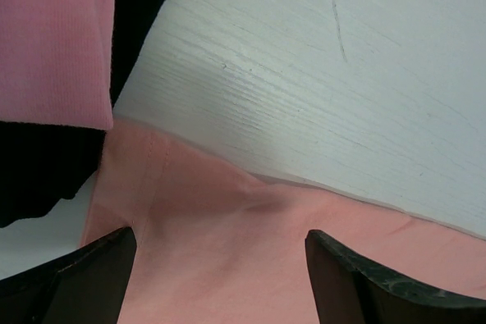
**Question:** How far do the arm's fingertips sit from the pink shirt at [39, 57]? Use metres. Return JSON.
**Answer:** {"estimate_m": 0.098}

